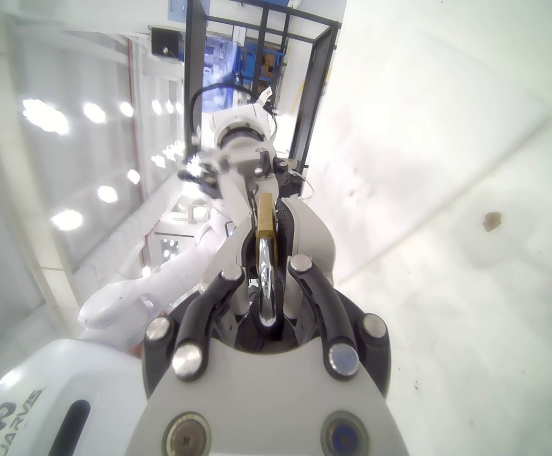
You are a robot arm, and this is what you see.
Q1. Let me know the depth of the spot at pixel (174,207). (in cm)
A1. I'd say 563.4 cm.

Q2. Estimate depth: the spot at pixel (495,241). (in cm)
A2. Estimated at 13.4 cm.

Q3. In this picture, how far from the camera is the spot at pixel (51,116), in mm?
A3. Roughly 2764 mm from the viewpoint.

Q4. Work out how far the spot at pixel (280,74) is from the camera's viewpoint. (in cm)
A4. Looks like 346.0 cm.

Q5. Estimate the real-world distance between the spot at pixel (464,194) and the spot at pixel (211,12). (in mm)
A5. Approximately 4237 mm.

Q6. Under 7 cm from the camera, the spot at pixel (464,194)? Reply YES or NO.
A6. NO

